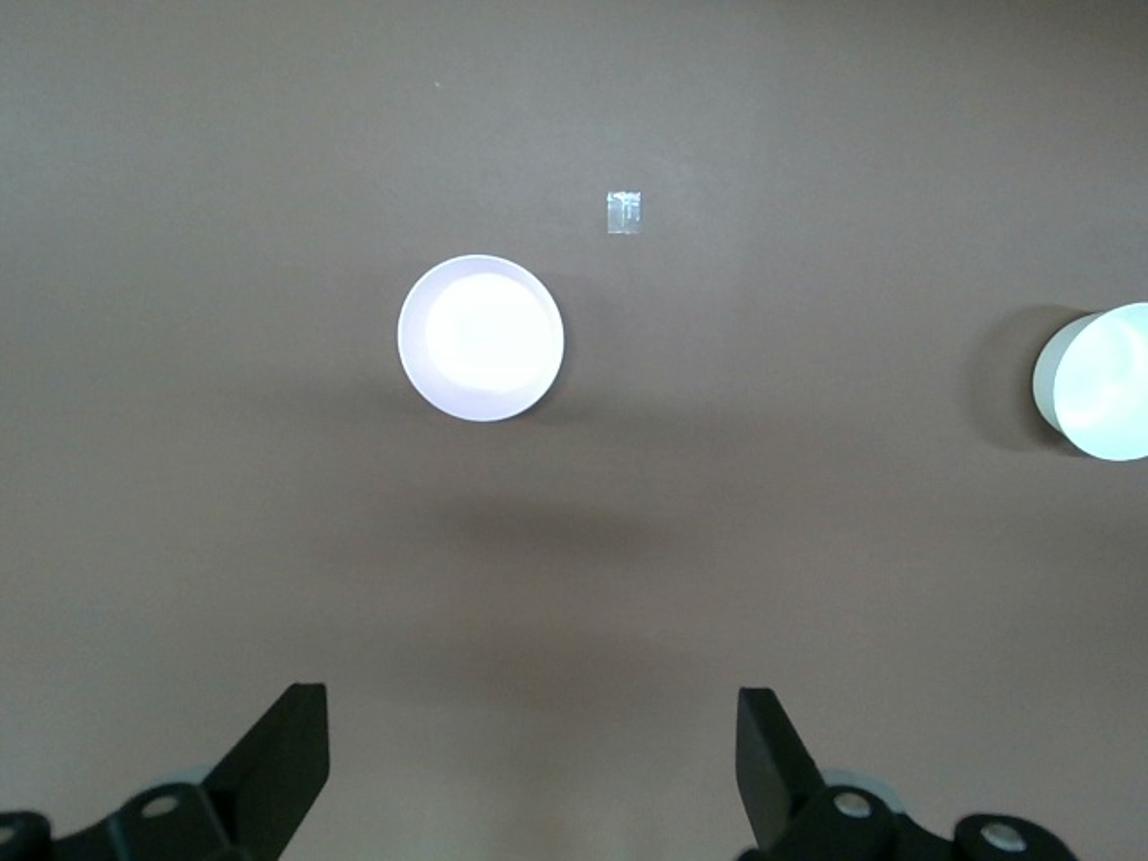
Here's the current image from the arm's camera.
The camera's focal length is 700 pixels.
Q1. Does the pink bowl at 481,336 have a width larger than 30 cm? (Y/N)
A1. N.

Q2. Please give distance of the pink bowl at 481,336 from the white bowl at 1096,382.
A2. Around 47.2 cm.

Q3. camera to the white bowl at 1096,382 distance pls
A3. Around 52.6 cm.

